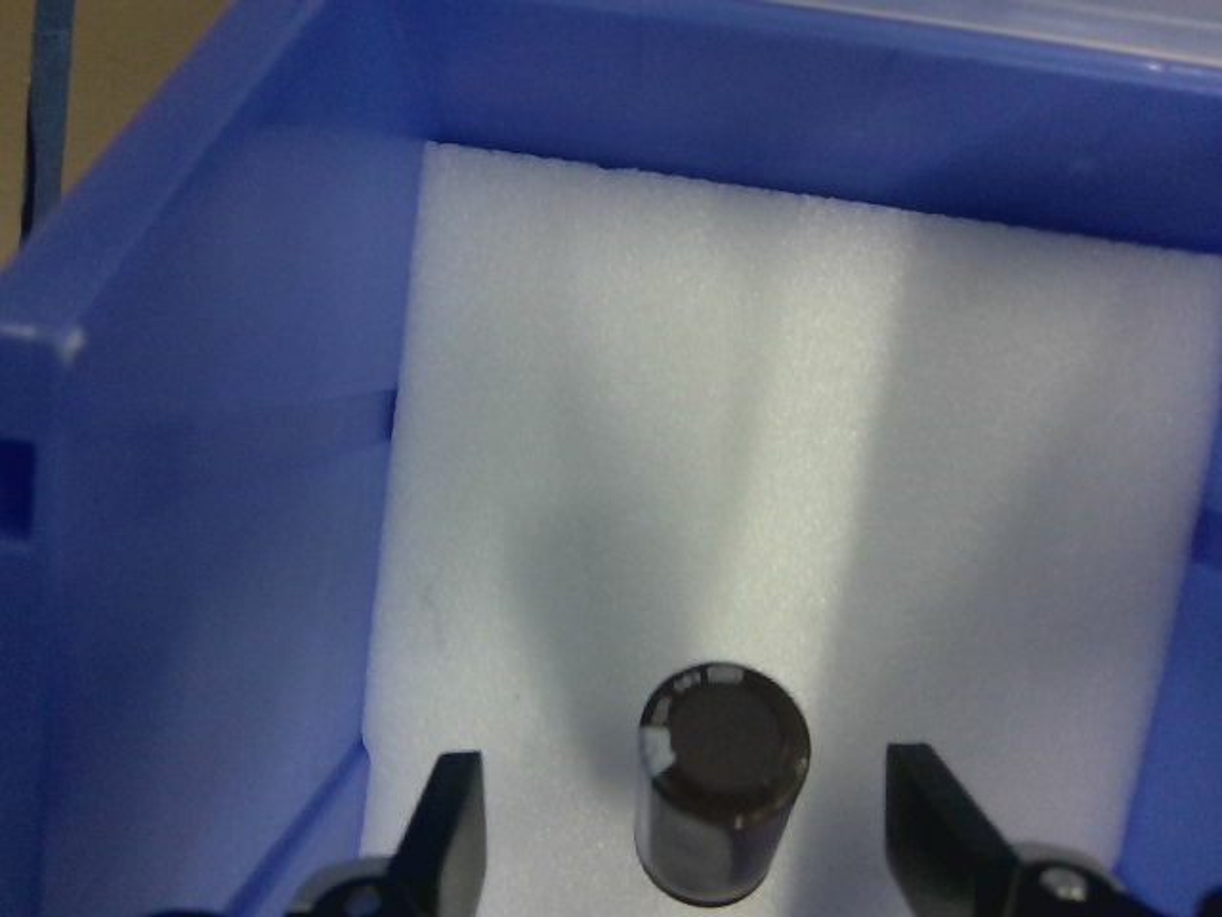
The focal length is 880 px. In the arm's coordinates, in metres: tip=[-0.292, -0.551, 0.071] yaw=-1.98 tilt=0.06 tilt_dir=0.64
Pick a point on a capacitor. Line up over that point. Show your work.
Capacitor: pixel (722, 736)
Where the gripper would land: (681, 785)
Gap right in the picture ≈ 0.007 m
Gap up in the picture ≈ 0.009 m
Picture right, in the arm's axes = (cos(yaw), sin(yaw)) = (cos(-1.98), sin(-1.98)) = (-0.398, -0.917)
Picture up, in the arm's axes = (-sin(yaw), cos(yaw)) = (0.917, -0.398)
Move = gap right × picture right + gap up × picture up = 0.007 × (-0.398, -0.917) + 0.009 × (0.917, -0.398) = (0.005, -0.010) m
Target = tip + move = (-0.292, -0.551) + (0.005, -0.010) = (-0.287, -0.561) m
Length of the move = √(0.005² + (-0.010)²) = 0.011 m
Already lined up (within 0.02 m)? 0.011 < 0.02, so yes
